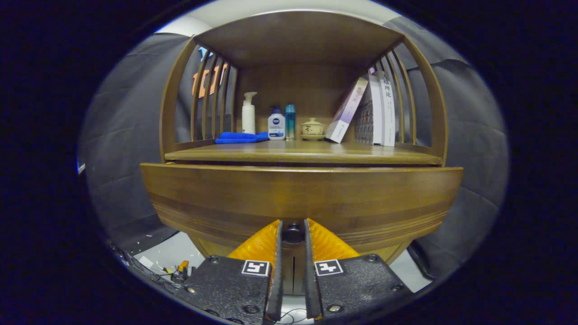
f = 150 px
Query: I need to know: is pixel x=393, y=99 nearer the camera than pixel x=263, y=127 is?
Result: yes
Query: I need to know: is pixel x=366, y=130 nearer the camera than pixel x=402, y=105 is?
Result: no
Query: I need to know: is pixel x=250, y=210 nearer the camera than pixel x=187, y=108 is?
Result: yes
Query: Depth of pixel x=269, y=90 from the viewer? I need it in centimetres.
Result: ~49cm
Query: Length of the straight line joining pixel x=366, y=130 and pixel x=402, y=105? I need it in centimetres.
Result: ~15cm
